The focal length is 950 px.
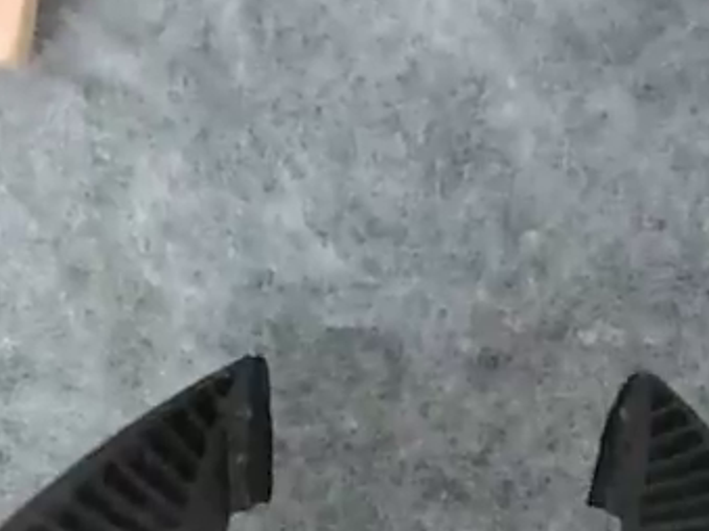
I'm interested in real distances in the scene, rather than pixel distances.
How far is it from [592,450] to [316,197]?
5.6 cm

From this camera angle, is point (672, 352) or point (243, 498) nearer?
point (243, 498)

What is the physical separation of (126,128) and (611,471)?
75 millimetres

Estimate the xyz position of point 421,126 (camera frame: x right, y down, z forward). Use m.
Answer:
(0.009, -0.020, 0.133)

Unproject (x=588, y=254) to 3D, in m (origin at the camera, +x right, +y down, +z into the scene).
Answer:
(0.034, -0.002, 0.139)

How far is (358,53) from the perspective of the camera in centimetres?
13.0

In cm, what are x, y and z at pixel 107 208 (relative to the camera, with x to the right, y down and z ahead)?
(-3.3, -0.8, 12.5)

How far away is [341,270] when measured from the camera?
13.3cm

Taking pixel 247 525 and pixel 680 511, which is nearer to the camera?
pixel 680 511

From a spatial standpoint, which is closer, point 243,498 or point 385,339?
point 243,498

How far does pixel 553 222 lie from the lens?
0.14 m

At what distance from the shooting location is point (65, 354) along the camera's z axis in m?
0.13

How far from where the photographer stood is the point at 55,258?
12.5 cm

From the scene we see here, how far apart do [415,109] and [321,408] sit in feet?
0.14

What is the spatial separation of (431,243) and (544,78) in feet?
0.09

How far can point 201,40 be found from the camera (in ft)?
0.41

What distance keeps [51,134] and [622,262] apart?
0.08 meters

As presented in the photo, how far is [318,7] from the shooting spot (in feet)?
0.42

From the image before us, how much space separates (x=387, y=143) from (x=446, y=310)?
2.5 cm

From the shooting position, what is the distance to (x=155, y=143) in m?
0.13

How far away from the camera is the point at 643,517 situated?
0.10m
